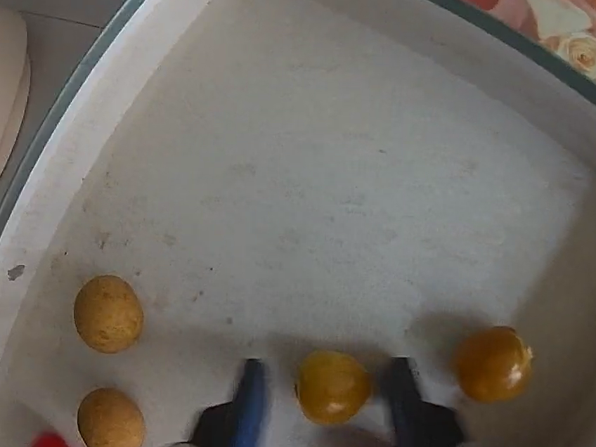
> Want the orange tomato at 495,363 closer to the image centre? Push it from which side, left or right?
right
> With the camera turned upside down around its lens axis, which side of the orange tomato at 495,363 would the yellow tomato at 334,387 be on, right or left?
right
